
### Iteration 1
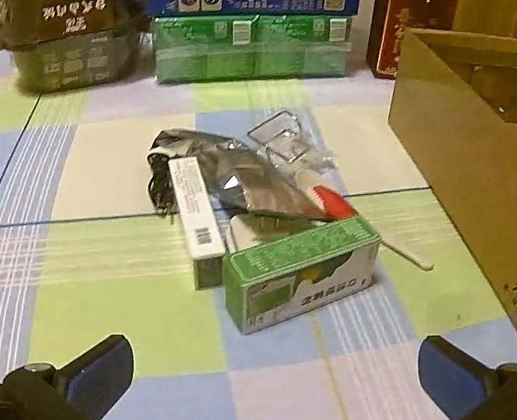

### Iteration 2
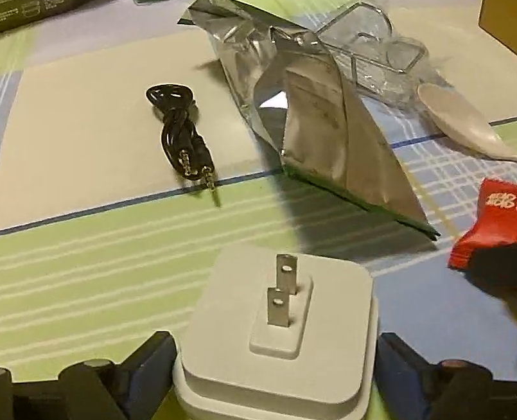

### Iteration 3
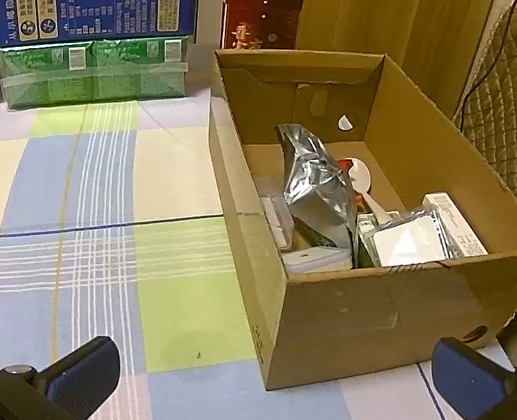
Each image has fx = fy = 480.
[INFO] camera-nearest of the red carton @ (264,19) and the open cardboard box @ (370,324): the open cardboard box
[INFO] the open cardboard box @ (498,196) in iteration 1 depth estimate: 354 millimetres
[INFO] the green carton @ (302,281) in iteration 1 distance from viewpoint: 328 millimetres
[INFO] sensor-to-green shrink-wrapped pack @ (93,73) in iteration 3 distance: 602 millimetres
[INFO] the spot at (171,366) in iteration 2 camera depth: 135 millimetres
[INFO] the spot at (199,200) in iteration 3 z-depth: 506 millimetres
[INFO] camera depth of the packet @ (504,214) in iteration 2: 179 millimetres
